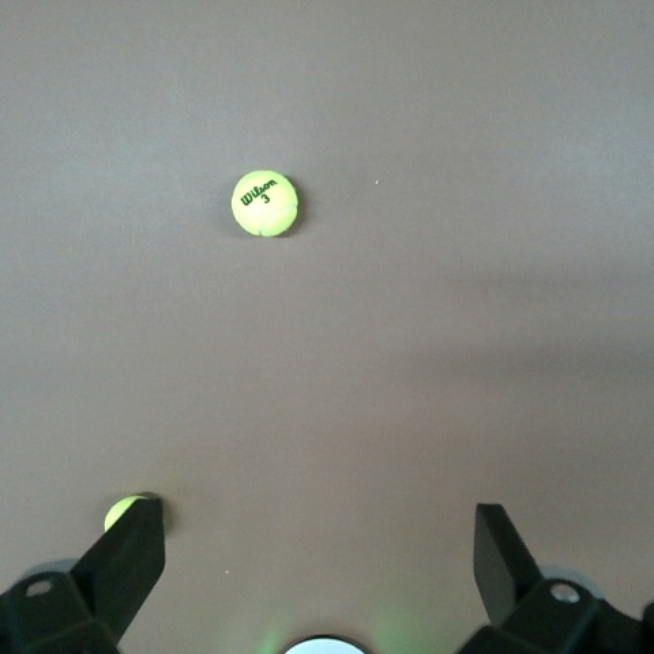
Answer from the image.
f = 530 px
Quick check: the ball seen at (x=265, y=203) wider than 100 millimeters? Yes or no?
no
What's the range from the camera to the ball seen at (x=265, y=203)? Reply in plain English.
The ball seen at (x=265, y=203) is at a depth of 53.3 centimeters.
